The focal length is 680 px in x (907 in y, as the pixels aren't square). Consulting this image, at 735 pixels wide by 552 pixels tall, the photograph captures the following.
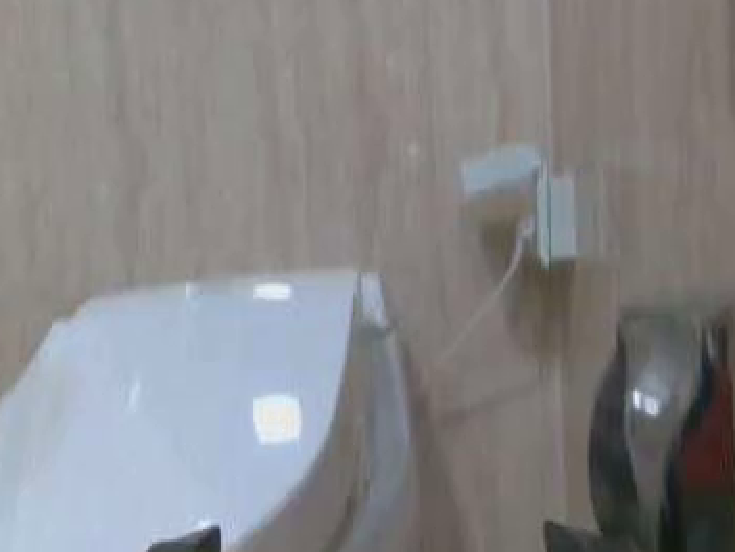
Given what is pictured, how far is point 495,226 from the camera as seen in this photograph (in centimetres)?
107.5

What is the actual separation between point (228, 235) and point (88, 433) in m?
0.52

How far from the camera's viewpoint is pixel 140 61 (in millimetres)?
1114

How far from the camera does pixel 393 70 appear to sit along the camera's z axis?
3.561 ft

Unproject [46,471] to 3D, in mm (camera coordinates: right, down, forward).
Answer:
(-274, 125, 566)

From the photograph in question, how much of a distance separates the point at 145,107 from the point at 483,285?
58.7 cm

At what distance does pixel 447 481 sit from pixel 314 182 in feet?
1.37

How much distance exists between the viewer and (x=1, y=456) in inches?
23.73

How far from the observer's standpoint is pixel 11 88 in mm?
1130

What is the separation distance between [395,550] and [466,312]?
402mm

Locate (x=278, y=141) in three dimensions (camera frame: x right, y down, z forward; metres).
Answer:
(-0.143, -0.160, 1.100)

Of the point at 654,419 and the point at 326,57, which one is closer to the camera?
the point at 654,419

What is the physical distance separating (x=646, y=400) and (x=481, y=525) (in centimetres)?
76.5

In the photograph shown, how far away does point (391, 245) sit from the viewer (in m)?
1.09

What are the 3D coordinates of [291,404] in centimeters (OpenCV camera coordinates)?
(-7.0, 8.8, 61.4)

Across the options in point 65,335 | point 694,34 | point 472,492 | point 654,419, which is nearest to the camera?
point 654,419

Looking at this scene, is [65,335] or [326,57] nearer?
[65,335]

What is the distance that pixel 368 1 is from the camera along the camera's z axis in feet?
3.56

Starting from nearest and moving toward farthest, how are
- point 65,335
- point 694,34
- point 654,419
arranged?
1. point 654,419
2. point 694,34
3. point 65,335

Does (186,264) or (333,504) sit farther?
(186,264)

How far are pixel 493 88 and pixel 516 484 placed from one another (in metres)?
0.46

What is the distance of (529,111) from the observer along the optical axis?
107.0 cm

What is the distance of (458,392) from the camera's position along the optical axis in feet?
3.52
